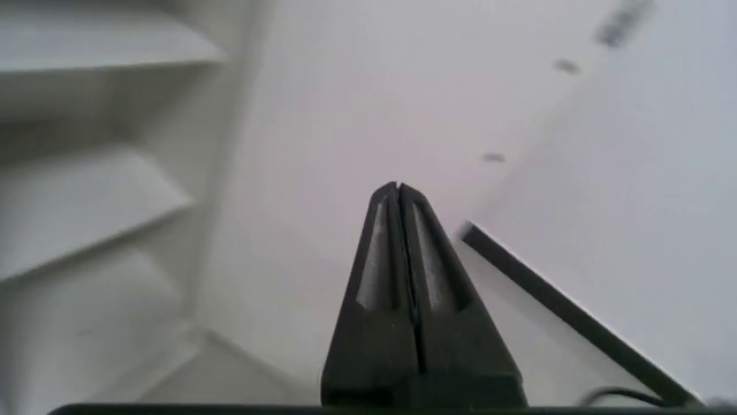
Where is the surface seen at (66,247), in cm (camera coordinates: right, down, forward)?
(-25.6, 2.9, 32.1)

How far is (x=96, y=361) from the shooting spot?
43.0cm

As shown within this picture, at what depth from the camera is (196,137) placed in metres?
0.404

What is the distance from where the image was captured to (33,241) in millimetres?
297

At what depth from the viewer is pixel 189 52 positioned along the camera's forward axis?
1.144 ft

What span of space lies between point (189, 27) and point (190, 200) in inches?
7.42

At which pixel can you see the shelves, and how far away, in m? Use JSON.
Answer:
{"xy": [93, 197], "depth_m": 0.338}

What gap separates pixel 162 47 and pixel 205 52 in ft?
0.146

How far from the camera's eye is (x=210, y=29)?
35.7 cm

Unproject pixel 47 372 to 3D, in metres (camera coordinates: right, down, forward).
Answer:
(-0.321, 0.163, 0.381)

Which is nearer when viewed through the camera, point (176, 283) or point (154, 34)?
point (154, 34)

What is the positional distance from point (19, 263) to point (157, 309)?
0.663ft

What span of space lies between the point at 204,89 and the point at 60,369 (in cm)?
32.9

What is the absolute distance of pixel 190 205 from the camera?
444 mm

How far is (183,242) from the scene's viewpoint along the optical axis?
467 mm

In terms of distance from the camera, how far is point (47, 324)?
0.371m
